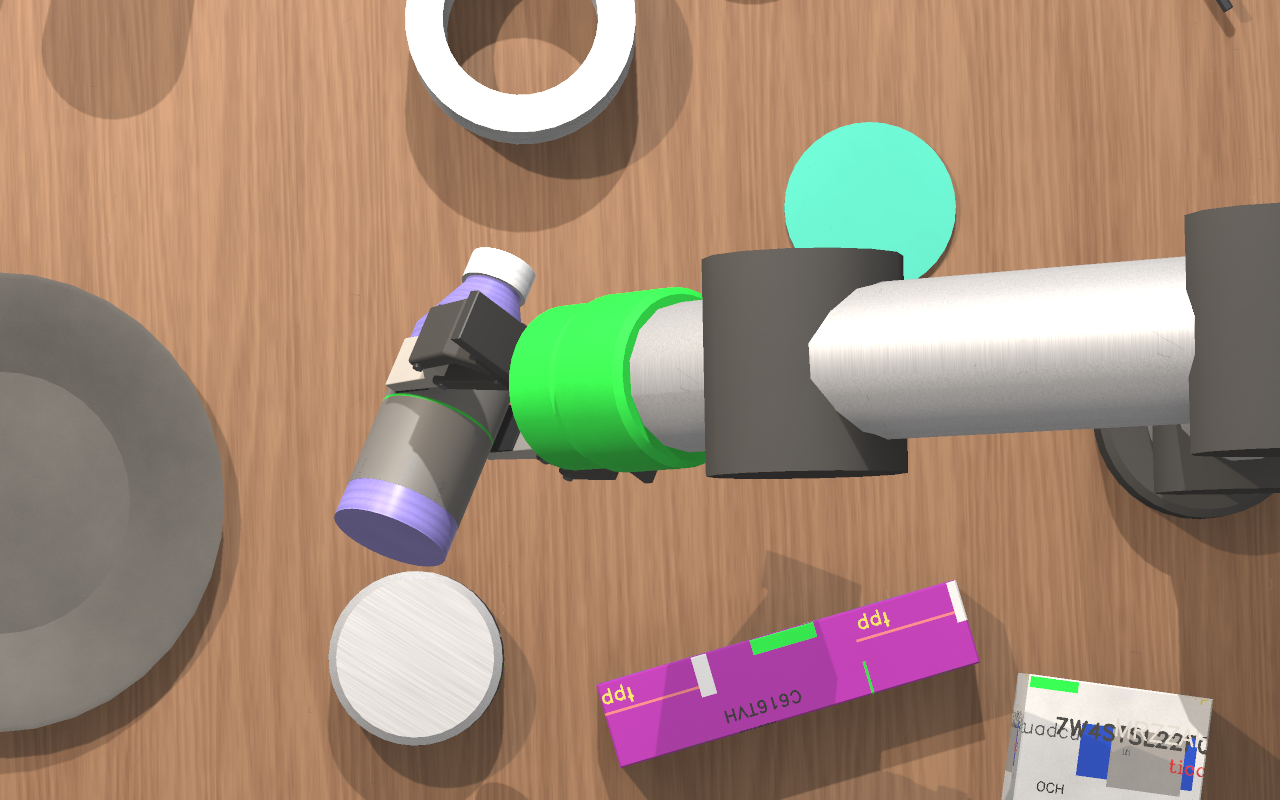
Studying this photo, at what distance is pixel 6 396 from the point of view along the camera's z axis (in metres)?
1.977

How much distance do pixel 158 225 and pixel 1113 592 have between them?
51.0cm

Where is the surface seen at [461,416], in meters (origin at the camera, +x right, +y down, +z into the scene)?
(-0.077, 0.007, 1.710)

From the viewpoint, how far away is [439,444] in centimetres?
170.3

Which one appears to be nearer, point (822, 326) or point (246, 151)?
point (822, 326)

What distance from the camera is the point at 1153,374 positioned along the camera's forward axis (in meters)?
1.437

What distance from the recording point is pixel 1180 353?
142.6 cm

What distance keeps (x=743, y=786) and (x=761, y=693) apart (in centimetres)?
5.9

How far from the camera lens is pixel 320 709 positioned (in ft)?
6.472

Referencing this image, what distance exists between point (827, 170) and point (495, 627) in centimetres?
28.2

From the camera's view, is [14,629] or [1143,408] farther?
[14,629]

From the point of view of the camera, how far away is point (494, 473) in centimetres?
198.0

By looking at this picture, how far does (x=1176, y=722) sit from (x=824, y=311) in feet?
1.530

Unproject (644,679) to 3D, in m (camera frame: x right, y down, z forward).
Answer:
(0.002, 0.136, 1.939)

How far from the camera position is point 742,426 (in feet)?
5.049

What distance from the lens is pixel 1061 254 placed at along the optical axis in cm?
198.7

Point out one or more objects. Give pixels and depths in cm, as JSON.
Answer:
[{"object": "can", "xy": [416, 658], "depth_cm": 193.9}, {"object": "bottle", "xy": [431, 442], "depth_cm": 170.2}]
